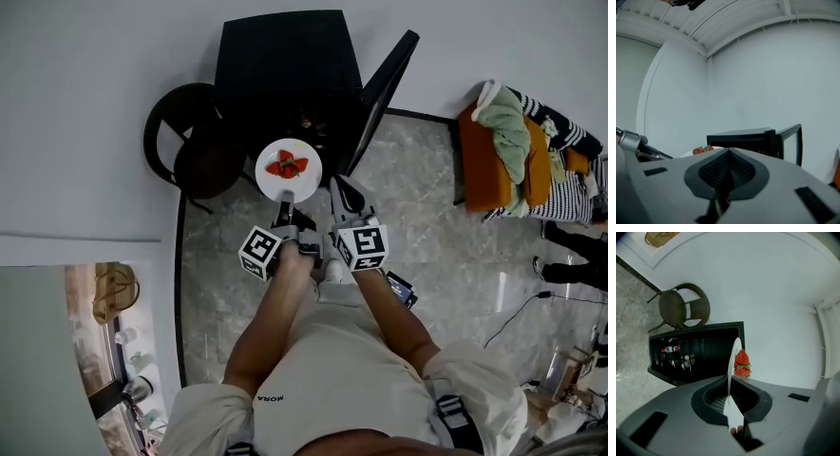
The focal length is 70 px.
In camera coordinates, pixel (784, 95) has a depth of twenty-six inches.
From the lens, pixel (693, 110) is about forty inches away.
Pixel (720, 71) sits forty-eight inches from the camera.
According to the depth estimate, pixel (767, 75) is thirty-one inches from the camera.
